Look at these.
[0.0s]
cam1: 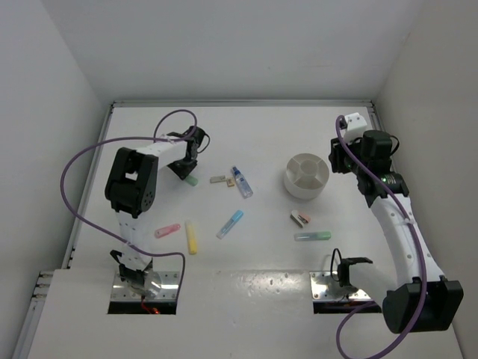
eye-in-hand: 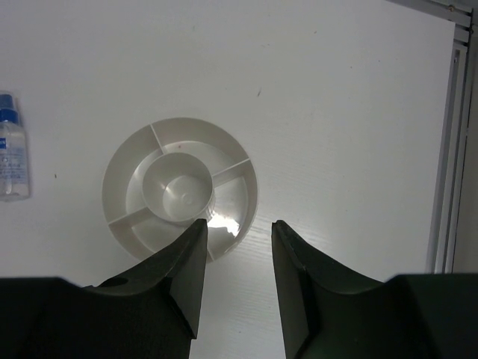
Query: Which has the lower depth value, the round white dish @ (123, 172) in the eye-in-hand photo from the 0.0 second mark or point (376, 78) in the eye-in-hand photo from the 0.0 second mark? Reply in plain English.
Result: It looks like the round white dish @ (123, 172) in the eye-in-hand photo from the 0.0 second mark is nearer.
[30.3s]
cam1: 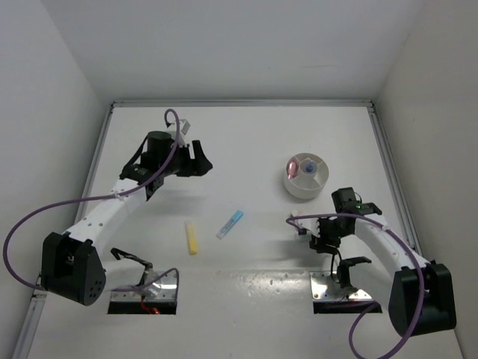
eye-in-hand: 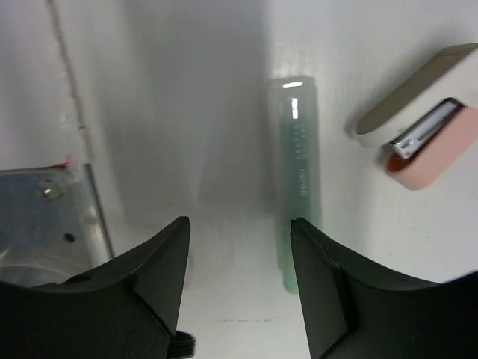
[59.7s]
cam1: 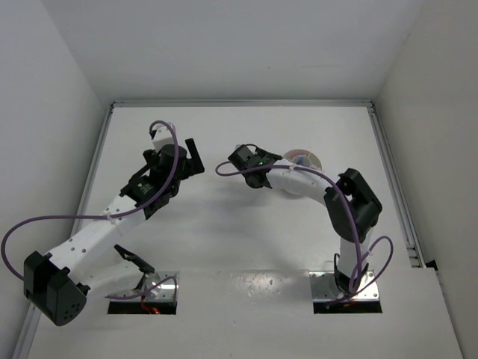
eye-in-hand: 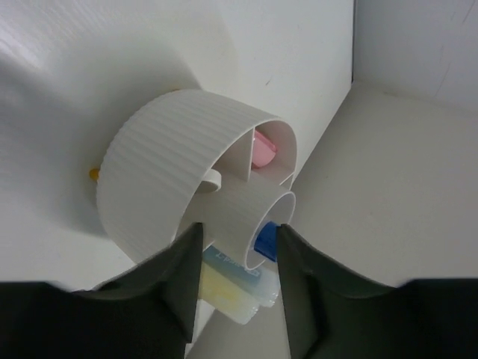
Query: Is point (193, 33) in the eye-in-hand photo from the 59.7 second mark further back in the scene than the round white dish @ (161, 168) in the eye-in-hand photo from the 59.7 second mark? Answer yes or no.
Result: yes
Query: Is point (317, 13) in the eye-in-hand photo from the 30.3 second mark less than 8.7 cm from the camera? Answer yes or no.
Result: no
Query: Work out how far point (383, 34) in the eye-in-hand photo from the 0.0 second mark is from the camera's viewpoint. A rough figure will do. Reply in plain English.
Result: Roughly 44 cm.
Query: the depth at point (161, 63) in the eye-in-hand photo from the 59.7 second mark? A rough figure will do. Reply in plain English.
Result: Around 21 cm.
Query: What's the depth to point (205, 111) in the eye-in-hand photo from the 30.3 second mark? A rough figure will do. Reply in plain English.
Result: Roughly 15 cm.
